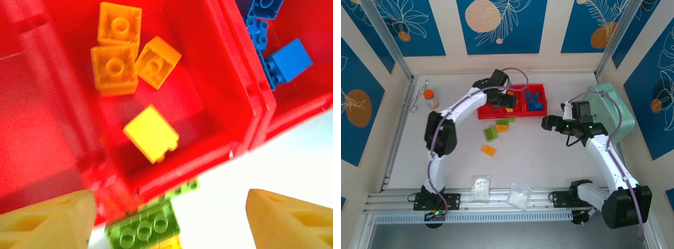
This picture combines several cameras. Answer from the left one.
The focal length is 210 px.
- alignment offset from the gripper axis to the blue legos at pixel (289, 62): Right 123 millimetres; up 39 millimetres.
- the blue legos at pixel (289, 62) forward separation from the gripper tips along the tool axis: 145 millimetres.
